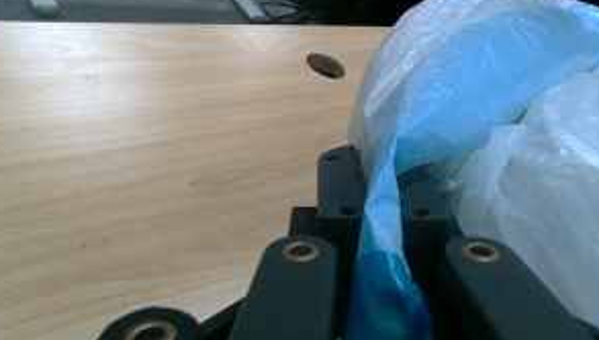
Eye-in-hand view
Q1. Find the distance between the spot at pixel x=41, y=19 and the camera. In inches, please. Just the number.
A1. 57.3

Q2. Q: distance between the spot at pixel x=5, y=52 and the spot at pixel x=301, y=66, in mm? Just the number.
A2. 270

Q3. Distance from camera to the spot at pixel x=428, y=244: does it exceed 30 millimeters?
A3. yes

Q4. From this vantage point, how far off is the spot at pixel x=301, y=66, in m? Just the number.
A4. 0.508

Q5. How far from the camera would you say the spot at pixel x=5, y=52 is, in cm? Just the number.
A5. 37.1

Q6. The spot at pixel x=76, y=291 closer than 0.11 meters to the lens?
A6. no

